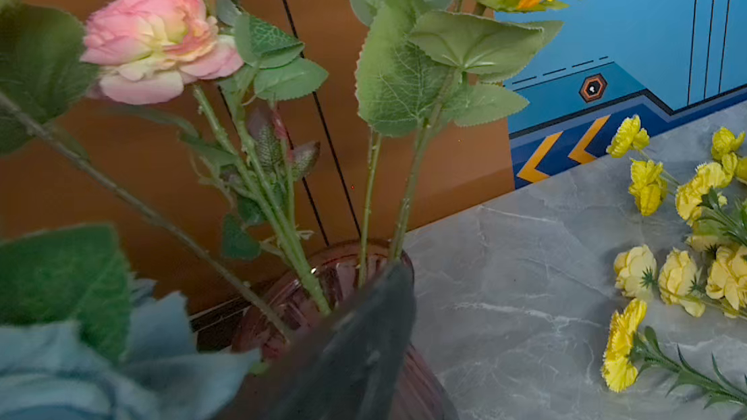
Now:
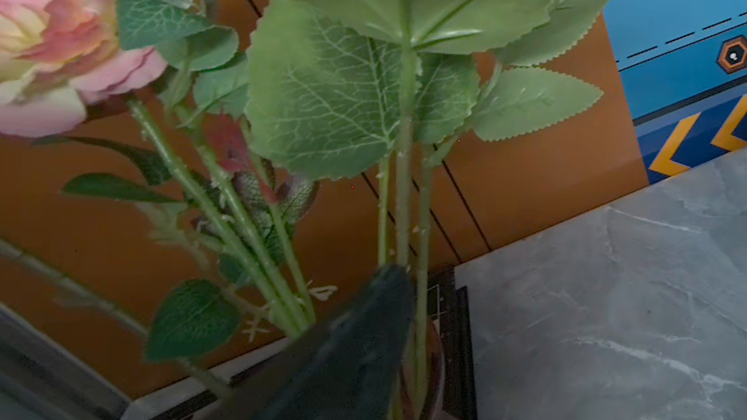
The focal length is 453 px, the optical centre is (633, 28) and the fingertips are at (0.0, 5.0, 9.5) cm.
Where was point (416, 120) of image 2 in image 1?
[441, 107]
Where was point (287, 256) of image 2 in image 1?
[289, 204]
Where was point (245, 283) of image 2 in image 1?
[254, 223]
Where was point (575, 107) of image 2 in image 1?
[511, 110]
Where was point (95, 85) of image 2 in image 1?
[199, 72]
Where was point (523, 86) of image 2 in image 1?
[484, 95]
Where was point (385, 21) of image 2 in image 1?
[455, 56]
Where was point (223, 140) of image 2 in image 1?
[253, 118]
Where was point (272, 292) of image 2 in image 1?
[279, 227]
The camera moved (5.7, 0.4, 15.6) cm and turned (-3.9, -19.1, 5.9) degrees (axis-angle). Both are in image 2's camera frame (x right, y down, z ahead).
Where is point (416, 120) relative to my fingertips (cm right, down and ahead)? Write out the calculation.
Match in image 1: (441, 107)
Lens distortion: small
Without the rotation = (441, 107) rotated by (3.9, 19.1, -5.9) degrees = (610, 81)
Disparity in x = 610 − 416 = 194 px
Pixels from centre = 610 − 633 = -23 px
Depth = (focal length × move right − pixels from centre × move ahead) / disparity = (453 × 5.7 − (-23) × 15.6) / 194 = (2582.1 − (-358.8)) / 194 = 2940.9 / 194 = 15.2 cm
Right of the camera ≈ -7.3 cm
Down from the camera ≈ 2.9 cm
Offset = (right, down, depth) − fingertips = (-7.3, 2.9, 15.2) − (0.0, 5.0, 9.5) = (-7.3, -2.1, 5.7) cm
If I closed now, would that point be between the fingertips? no
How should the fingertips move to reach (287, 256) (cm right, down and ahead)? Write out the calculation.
Match in image 1: (289, 204)
Lens distortion: small
Without the rotation = (289, 204) rotated by (3.9, 19.1, -5.9) degrees = (503, 166)
Disparity in x = 503 − 287 = 216 px
Pixels from centre = 503 − 633 = -130 px
Depth = (focal length × move right − pixels from centre × move ahead) / disparity = (453 × 5.7 − (-130) × 15.6) / 216 = (2582.1 − (-2028)) / 216 = 4610.1 / 216 = 21.3 cm
Right of the camera ≈ -16.3 cm
Down from the camera ≈ 10.0 cm
Offset = (right, down, depth) − fingertips = (-16.3, 10.0, 21.3) − (0.0, 5.0, 9.5) = (-16.3, 5.0, 11.8) cm
If I closed now, would that point be between the fingertips? no
